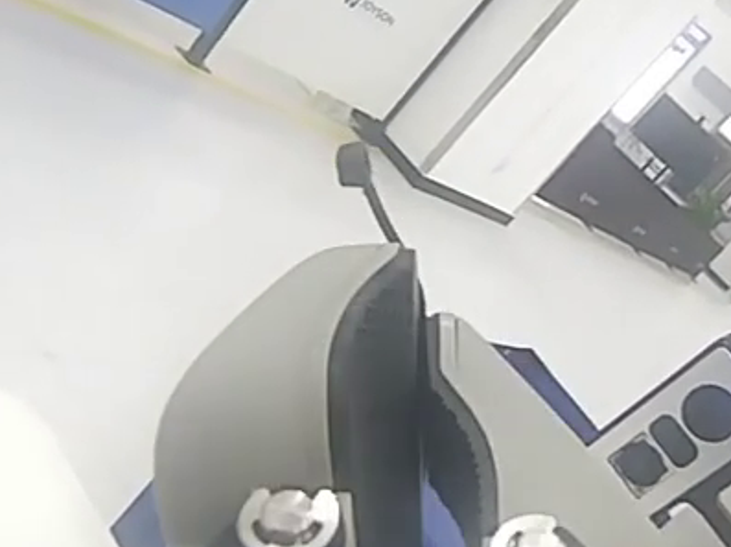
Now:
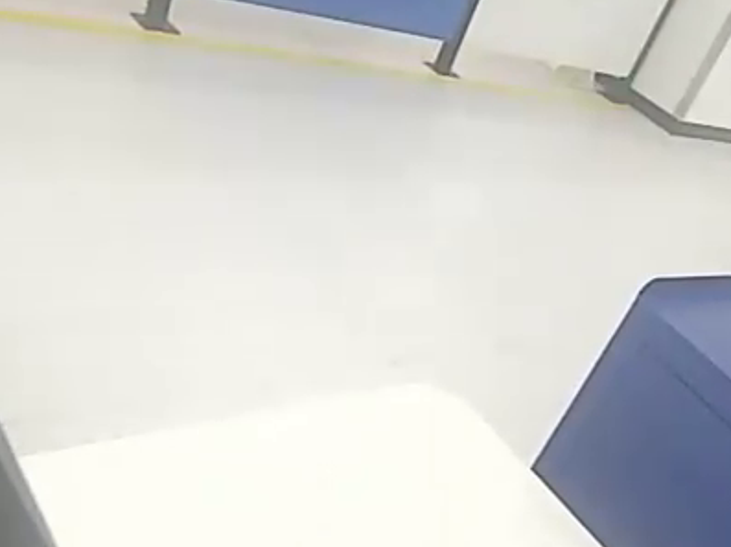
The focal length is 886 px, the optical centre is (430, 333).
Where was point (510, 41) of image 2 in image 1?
[272, 52]
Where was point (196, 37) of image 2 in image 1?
out of view
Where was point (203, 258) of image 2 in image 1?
out of view
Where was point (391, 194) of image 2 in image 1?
[99, 173]
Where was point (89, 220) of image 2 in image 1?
out of view
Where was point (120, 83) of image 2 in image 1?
out of view
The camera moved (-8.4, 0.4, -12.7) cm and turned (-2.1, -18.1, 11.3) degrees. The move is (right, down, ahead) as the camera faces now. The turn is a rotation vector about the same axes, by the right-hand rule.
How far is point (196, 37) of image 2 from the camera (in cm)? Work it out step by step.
In image 1: out of view, so can't triangulate
Depth by eye ≈ 330.6 cm
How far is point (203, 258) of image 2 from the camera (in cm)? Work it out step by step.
In image 1: out of view, so can't triangulate
Depth by eye ≈ 207.5 cm
